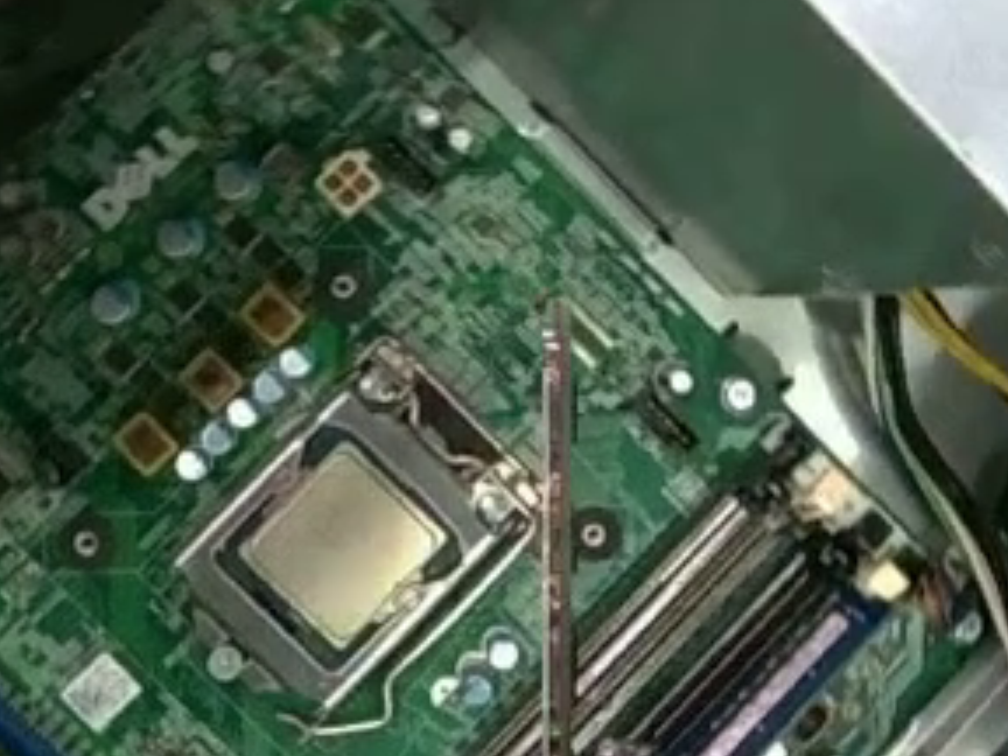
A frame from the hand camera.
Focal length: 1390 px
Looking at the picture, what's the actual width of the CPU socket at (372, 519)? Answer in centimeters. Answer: 4.7 cm.
